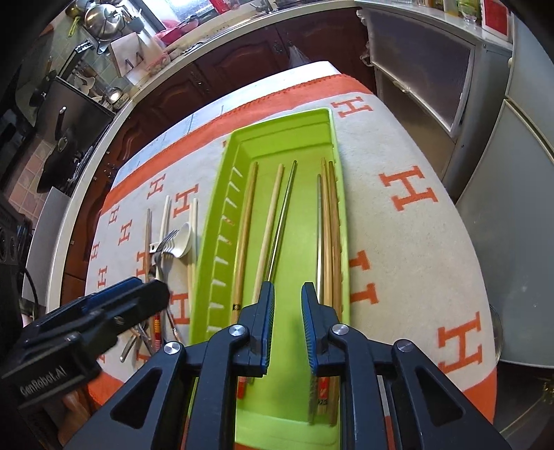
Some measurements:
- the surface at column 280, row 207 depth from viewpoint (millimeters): 213
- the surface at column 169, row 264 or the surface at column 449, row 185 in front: surface at column 169, row 264
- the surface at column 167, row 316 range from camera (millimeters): 215
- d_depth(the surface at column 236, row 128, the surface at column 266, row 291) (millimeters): 201
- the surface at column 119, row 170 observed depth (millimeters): 510
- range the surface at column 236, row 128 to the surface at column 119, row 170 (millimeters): 501
